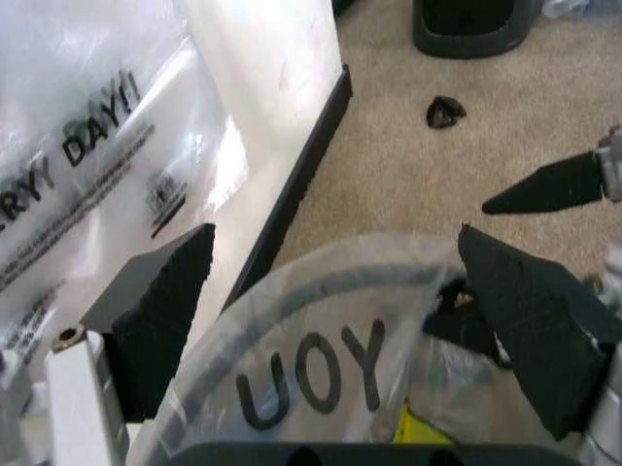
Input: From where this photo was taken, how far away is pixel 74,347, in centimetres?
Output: 7.0 cm
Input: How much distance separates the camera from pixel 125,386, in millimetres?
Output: 78 mm
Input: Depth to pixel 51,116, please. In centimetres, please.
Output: 19.6 cm
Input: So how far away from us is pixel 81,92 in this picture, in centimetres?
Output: 20.3 cm
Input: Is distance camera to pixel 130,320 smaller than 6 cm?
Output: No
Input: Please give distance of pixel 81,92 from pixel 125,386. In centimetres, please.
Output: 18.9 cm
